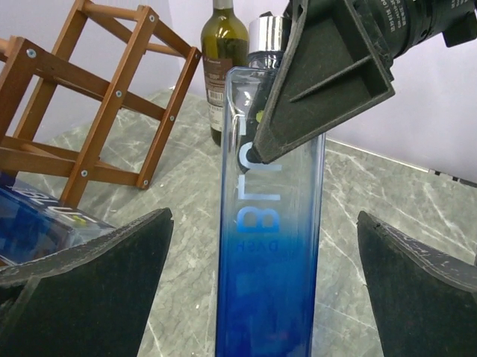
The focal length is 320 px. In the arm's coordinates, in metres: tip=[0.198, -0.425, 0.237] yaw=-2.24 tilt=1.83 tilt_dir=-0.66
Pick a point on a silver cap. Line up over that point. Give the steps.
Silver cap: pixel (269, 28)
Going straight down, the gripper lands at: (262, 304)
Offset right in the picture ≈ -0.001 m
Offset up in the picture ≈ 0.101 m
Picture right, in the arm's axes = (cos(yaw), sin(yaw)) = (cos(-2.24), sin(-2.24)) = (-0.620, -0.784)
Picture up, in the arm's axes = (-sin(yaw), cos(yaw)) = (0.784, -0.620)
Move = offset right × picture right + offset up × picture up = -0.001 × (-0.620, -0.784) + 0.101 × (0.784, -0.620) = (0.080, -0.062) m
New position = tip + move = (0.198, -0.425) + (0.080, -0.062) = (0.278, -0.487) m
Distance to move = √(0.080² + (-0.062)²) = 0.101 m
Lined up already (within 0.02 m)? 0.101 ≥ 0.02, so no
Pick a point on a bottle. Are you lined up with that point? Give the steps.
Bottle: pixel (269, 192)
Going straight down, the gripper lands at: (262, 304)
Offset right in the picture ≈ 0.002 m
Offset up in the picture ≈ 0.040 m
Picture right, in the arm's axes = (cos(yaw), sin(yaw)) = (cos(-2.24), sin(-2.24)) = (-0.620, -0.784)
Picture up, in the arm's axes = (-sin(yaw), cos(yaw)) = (0.784, -0.620)
Move = offset right × picture right + offset up × picture up = 0.002 × (-0.620, -0.784) + 0.040 × (0.784, -0.620) = (0.030, -0.026) m
New position = tip + move = (0.198, -0.425) + (0.030, -0.026) = (0.228, -0.451) m
Distance to move = √(0.030² + (-0.026)²) = 0.040 m
Lined up (within 0.02 m)? 0.040 ≥ 0.02, so no
